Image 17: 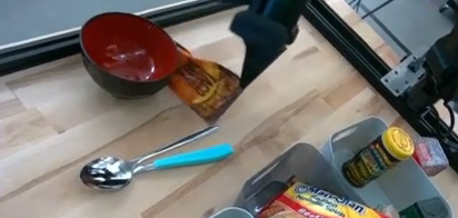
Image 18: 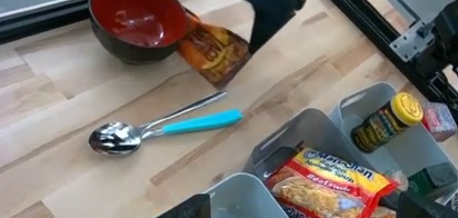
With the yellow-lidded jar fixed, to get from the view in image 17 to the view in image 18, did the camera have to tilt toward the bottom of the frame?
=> yes
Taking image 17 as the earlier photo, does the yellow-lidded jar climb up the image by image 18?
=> yes
